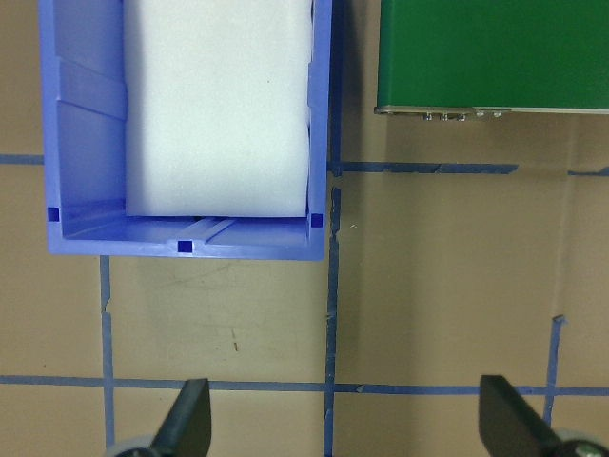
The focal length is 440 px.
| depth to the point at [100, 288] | 46.4 centimeters |
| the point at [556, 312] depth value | 45.8 centimeters |
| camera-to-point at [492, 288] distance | 45.6 centimeters |
